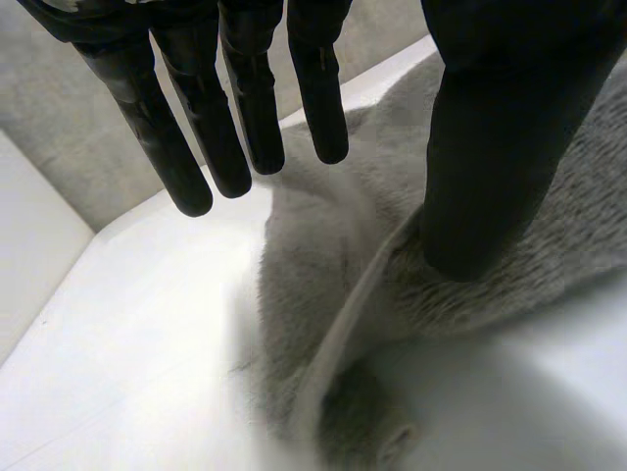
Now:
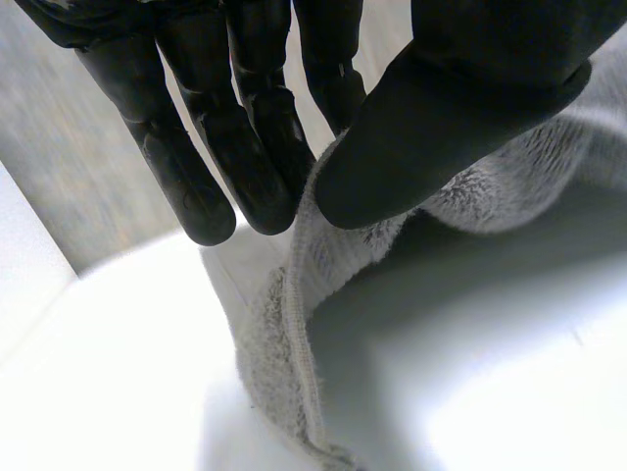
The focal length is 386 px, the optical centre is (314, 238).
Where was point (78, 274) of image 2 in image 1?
[97, 232]
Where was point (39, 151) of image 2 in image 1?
[40, 125]
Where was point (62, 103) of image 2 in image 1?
[51, 78]
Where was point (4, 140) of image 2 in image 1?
[8, 119]
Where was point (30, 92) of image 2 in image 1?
[21, 71]
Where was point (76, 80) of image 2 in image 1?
[59, 54]
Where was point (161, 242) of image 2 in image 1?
[161, 196]
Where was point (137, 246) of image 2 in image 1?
[141, 202]
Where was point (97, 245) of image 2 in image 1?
[106, 205]
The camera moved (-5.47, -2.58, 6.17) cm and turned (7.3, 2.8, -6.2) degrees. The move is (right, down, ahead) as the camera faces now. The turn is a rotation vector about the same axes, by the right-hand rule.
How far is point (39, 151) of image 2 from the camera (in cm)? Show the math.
Same point in image 1: (40, 125)
Lens distortion: small
Corrected for the turn = (40, 125) rotated by (-7.3, -2.8, 6.2) degrees = (32, 144)
Parallax in x = 32 - 39 = -7 px, too small to triangulate
Depth ≈ 54.9 cm
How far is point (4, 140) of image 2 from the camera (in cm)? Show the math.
Same point in image 1: (8, 119)
Lens distortion: small
Corrected for the turn = (8, 119) rotated by (-7.3, -2.8, 6.2) degrees = (0, 134)
Parallax in y = 134 - 140 = -6 px, too small to triangulate
Depth ≈ 53.5 cm
